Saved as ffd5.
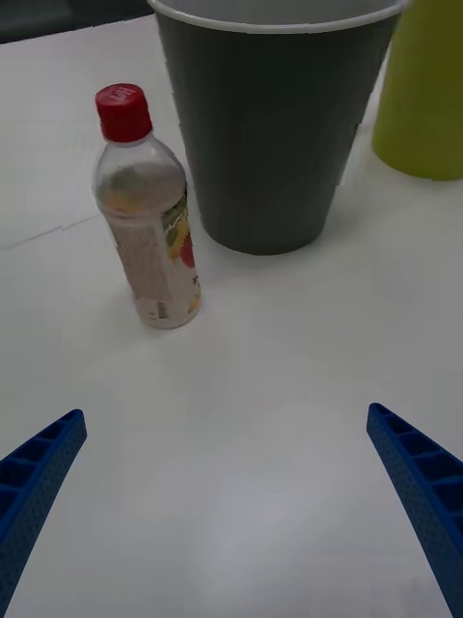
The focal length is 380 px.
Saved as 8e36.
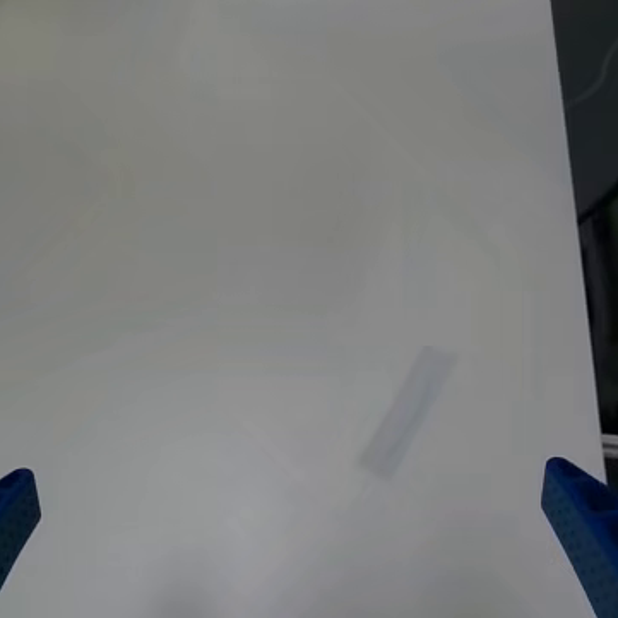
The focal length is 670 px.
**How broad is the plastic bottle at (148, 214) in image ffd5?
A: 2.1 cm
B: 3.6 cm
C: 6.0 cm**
C

